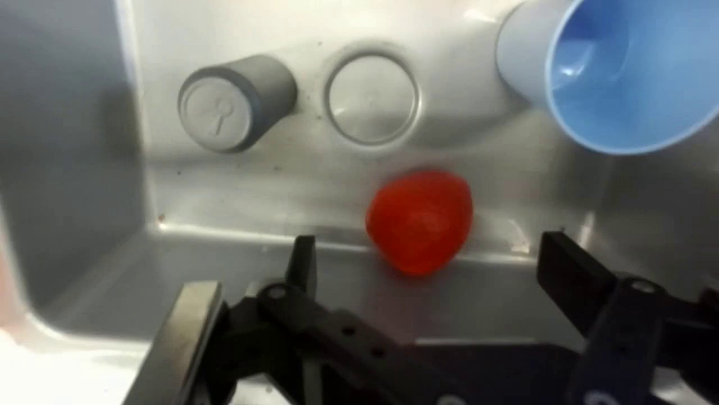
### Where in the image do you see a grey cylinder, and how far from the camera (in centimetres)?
x=241, y=104, 13.1 centimeters

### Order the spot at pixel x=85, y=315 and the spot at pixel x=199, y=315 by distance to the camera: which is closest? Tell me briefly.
The spot at pixel x=199, y=315, I think.

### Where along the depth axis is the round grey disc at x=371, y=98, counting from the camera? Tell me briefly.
About 18.2 centimeters.

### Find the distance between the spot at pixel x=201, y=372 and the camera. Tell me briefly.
Maybe 8.7 centimeters.

